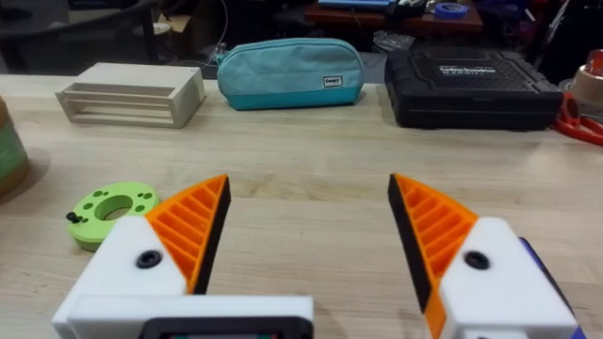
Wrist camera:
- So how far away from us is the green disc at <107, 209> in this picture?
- about 38.1 centimetres
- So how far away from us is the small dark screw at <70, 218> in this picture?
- about 34.3 centimetres
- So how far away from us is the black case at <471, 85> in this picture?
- about 49.5 centimetres
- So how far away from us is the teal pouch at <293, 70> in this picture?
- about 54.4 centimetres
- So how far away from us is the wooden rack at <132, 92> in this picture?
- about 53.2 centimetres
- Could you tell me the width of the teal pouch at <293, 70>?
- about 10.6 centimetres
